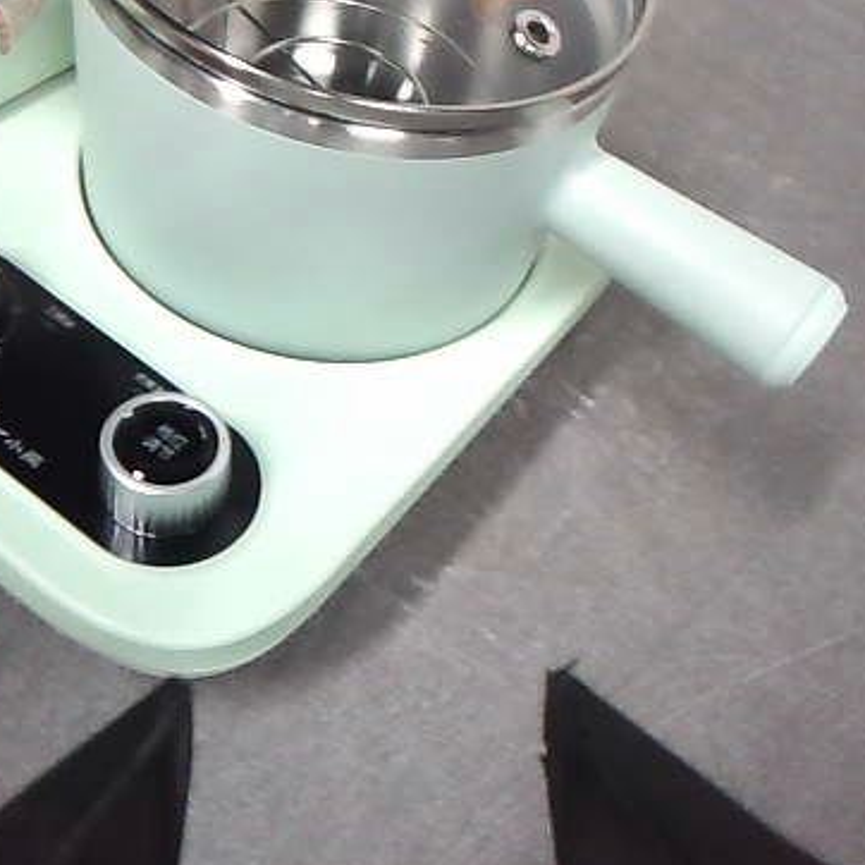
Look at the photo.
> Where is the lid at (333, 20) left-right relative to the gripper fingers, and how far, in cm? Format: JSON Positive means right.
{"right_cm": -1.1}
